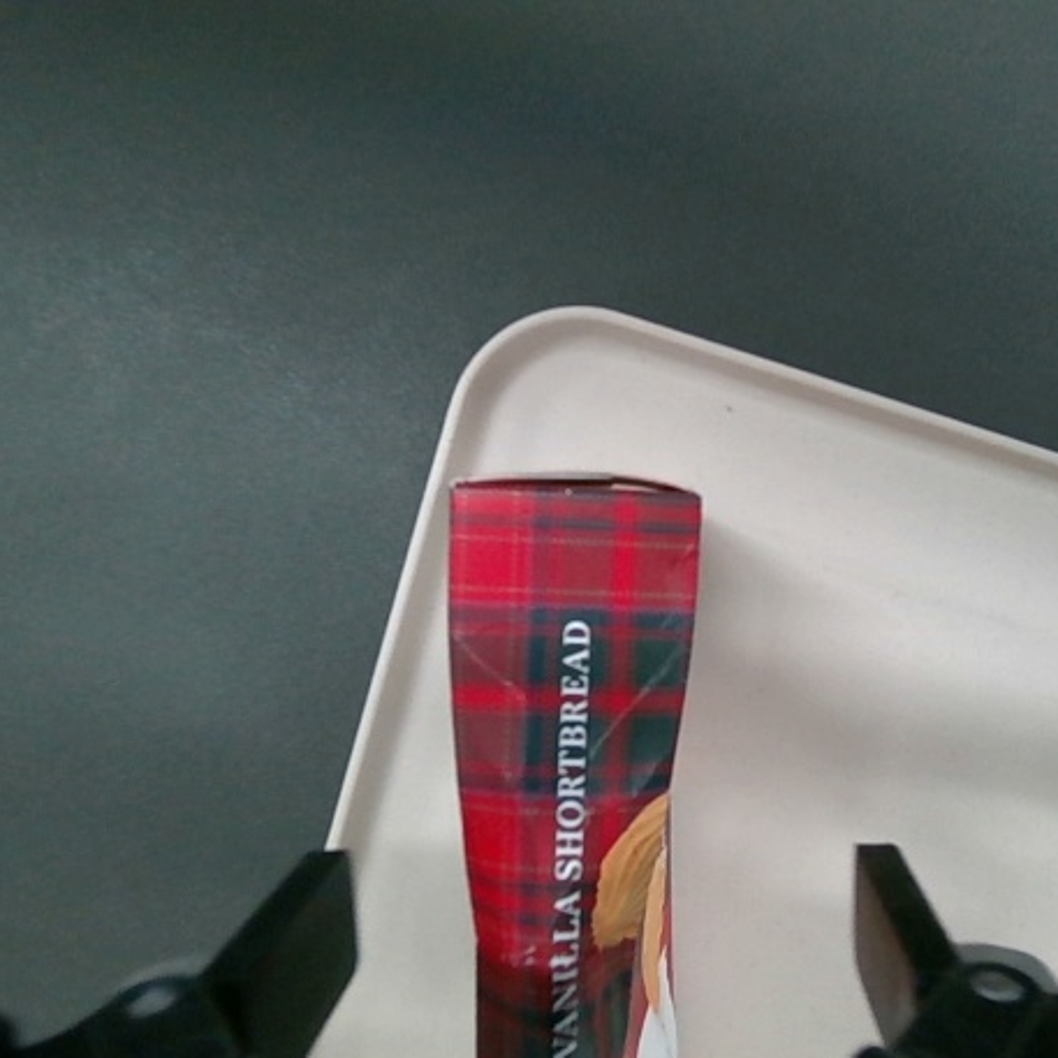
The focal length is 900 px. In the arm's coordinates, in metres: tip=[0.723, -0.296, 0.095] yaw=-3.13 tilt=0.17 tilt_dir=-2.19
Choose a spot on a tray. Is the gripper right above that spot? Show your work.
Tray: at (1052, 672)
Where the gripper would land: (597, 855)
Offset right in the image ≈ 0.134 m
Offset up in the image ≈ 0.018 m
Image right, in the arm's axes = (cos(yaw), sin(yaw)) = (cos(-3.13), sin(-3.13)) = (-1.000, -0.012)
Image up, in the arm's axes = (-sin(yaw), cos(yaw)) = (0.012, -1.000)
Move = offset right * image right + offset up * image up = 0.134 * (-1.000, -0.012) + 0.018 * (0.012, -1.000) = (-0.134, -0.020) m
New position = tip + move = (0.723, -0.296) + (-0.134, -0.020) = (0.589, -0.316) m
Length of the move = sqrt((-0.134)^2 + (-0.020)^2) = 0.135 m
Lined up (within 0.02 m)? 0.135 >= 0.02, so no
